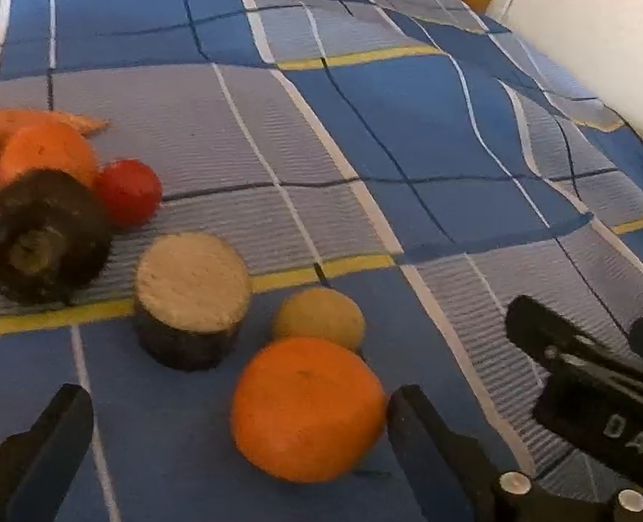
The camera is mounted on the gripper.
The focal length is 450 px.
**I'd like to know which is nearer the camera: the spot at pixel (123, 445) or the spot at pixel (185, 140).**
spot at pixel (123, 445)

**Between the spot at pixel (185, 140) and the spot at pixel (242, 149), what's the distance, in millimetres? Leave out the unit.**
27

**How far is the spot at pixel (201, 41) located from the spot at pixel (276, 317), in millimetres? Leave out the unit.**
209

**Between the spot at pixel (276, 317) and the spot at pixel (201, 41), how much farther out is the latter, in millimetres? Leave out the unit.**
118

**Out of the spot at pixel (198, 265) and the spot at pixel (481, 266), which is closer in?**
spot at pixel (198, 265)

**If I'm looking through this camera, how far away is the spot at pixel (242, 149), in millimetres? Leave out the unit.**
207

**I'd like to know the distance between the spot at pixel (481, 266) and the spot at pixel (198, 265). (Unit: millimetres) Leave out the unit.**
143

